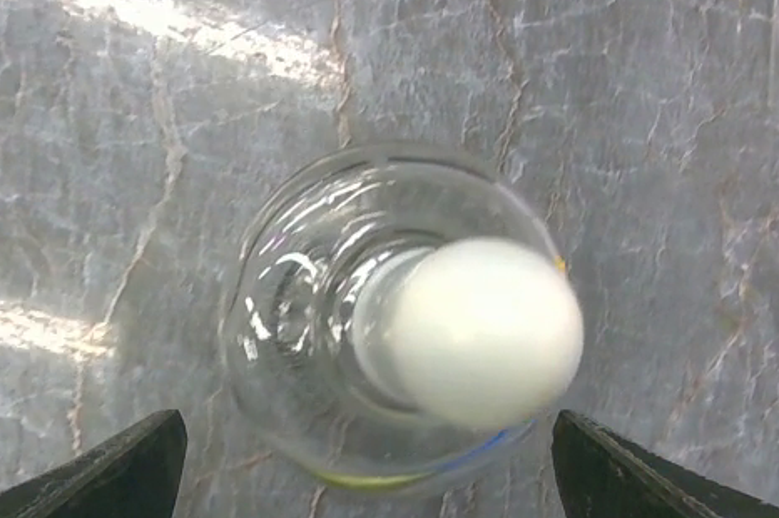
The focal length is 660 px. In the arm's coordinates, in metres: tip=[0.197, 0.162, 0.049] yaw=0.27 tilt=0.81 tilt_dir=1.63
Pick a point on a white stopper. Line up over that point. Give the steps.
White stopper: pixel (475, 335)
Where the gripper would land: (338, 405)
Error right in the image ≈ 0.000 m
Error up in the image ≈ 0.028 m
Image right, in the arm's axes = (cos(yaw), sin(yaw)) = (cos(0.27), sin(0.27)) = (0.964, 0.267)
Image up, in the arm's axes = (-sin(yaw), cos(yaw)) = (-0.267, 0.964)
Move = error right * image right + error up * image up = 0.000 * (0.964, 0.267) + 0.028 * (-0.267, 0.964) = (-0.007, 0.027) m
Goal = tip + move = (0.197, 0.162) + (-0.007, 0.027) = (0.190, 0.189) m
Length of the move = sqrt((-0.007)^2 + 0.027^2) = 0.028 m
Already lined up (within 0.02 m)? 0.028 >= 0.02, so no
